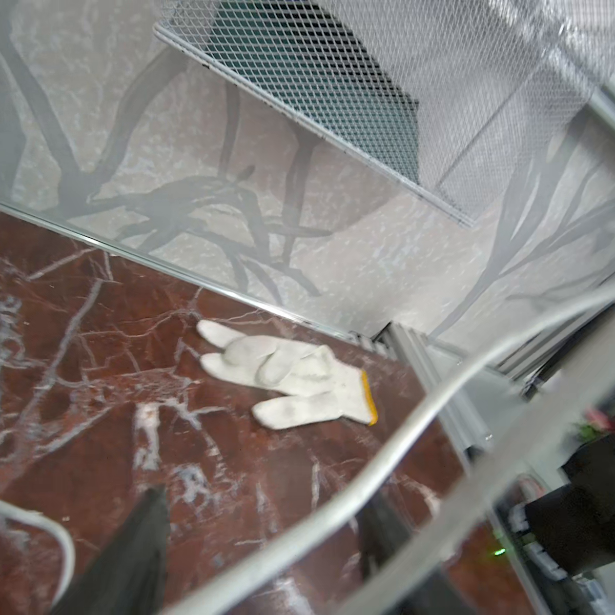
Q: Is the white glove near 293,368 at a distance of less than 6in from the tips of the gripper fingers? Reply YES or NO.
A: NO.
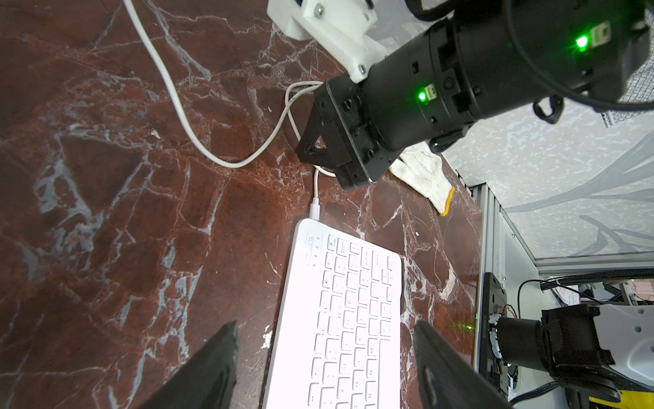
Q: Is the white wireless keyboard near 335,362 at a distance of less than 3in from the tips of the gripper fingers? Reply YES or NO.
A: NO.
